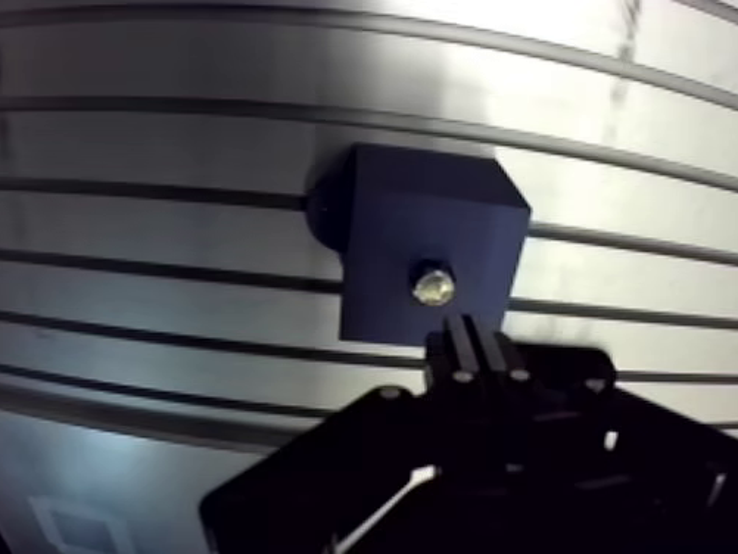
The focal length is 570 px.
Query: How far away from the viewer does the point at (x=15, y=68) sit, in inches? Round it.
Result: The camera sees the point at (x=15, y=68) at a depth of 10 in.
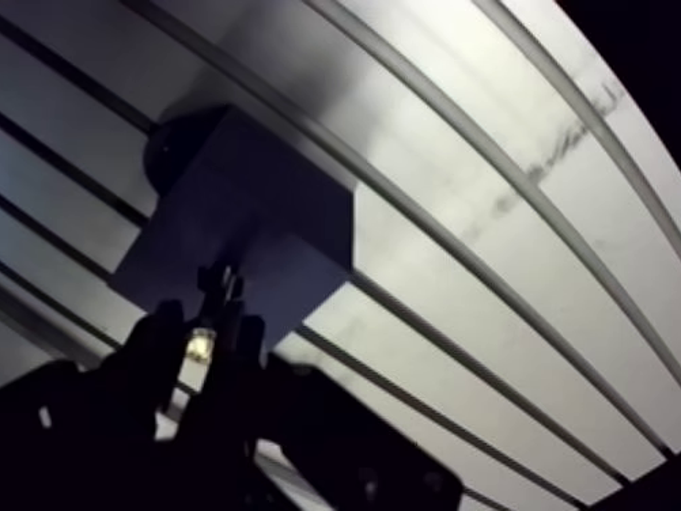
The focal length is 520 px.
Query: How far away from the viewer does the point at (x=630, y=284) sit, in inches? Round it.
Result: The camera sees the point at (x=630, y=284) at a depth of 11 in.
